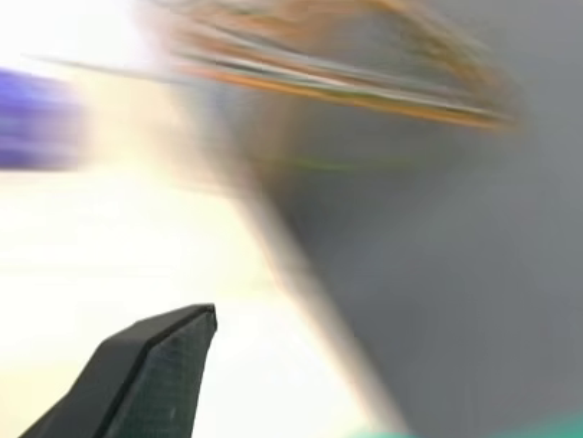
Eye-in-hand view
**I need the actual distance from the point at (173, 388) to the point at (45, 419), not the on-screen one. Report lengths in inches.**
0.7 in.

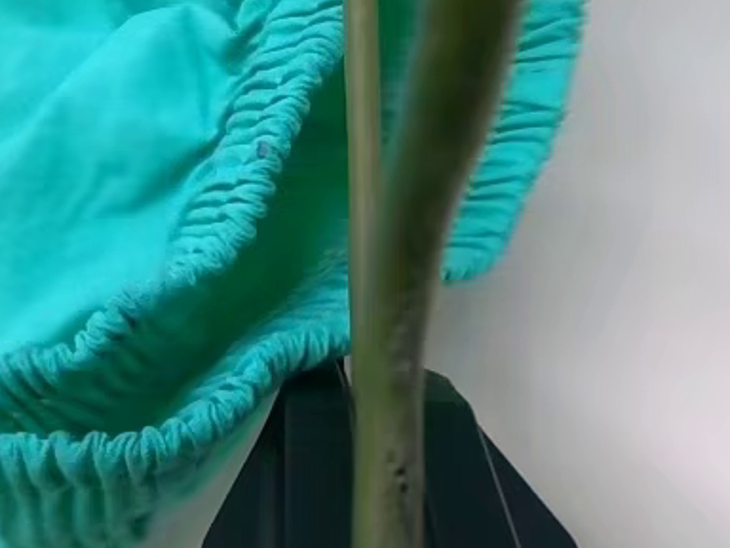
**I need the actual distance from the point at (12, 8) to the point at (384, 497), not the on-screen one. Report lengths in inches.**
5.0 in.

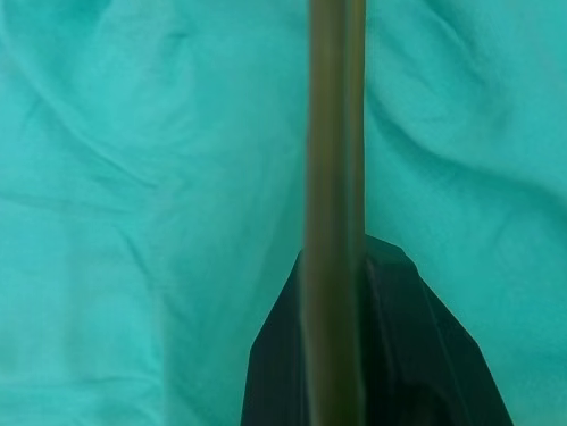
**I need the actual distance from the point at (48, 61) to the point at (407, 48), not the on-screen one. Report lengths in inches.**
6.3 in.

